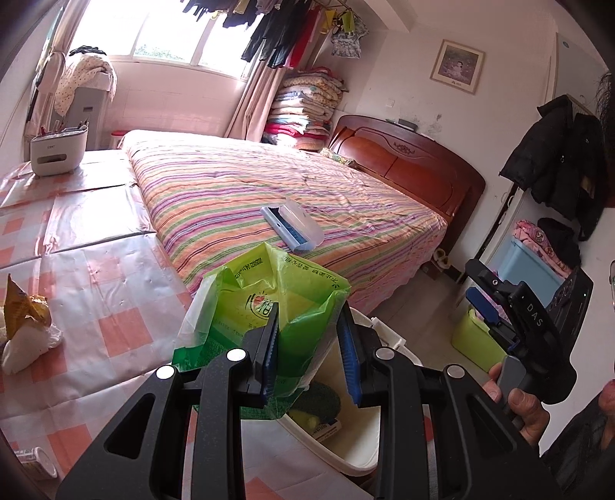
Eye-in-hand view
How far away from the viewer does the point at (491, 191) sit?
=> about 5.2 ft
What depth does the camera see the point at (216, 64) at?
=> about 6.3 ft
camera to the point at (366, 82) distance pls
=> about 7.1 ft
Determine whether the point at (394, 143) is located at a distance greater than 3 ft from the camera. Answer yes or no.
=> yes
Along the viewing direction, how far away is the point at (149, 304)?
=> about 0.8 ft
